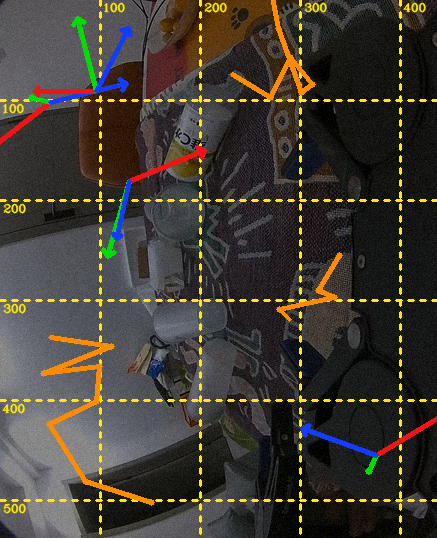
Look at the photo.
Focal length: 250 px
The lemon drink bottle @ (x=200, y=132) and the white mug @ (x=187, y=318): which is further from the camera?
The white mug
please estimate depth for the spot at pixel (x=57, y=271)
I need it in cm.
Approx. 147 cm
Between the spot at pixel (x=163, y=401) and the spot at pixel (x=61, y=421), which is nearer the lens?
The spot at pixel (x=61, y=421)
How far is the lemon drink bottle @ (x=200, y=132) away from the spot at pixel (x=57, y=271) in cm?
Approx. 166 cm
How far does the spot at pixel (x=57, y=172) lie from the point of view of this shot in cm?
Approx. 133 cm
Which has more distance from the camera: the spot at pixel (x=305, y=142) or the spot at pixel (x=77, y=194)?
The spot at pixel (x=77, y=194)
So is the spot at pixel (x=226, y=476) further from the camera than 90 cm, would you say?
Yes
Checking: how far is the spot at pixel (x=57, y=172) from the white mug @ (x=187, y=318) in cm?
Approx. 156 cm
